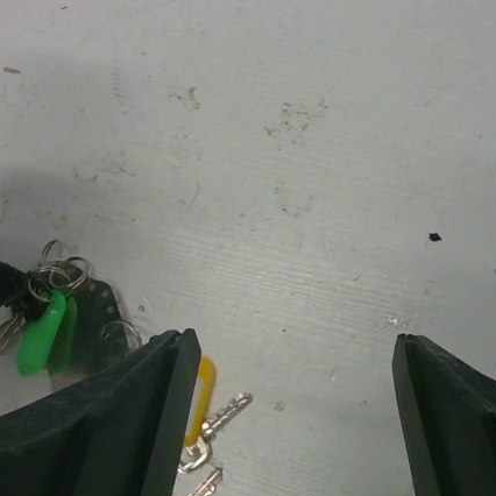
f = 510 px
Q1. In the camera's view, would moving the gripper a little to the left bring it sideways nearer to the green plastic tag at pixel <43, 328>?
A. no
B. yes
A1. B.

Q2. Suppose the robot picks up the green plastic tag at pixel <43, 328>, then the key at pixel <198, 451>. Which way does its hand move between the picks, right or left?
A. left
B. right
A2. B.

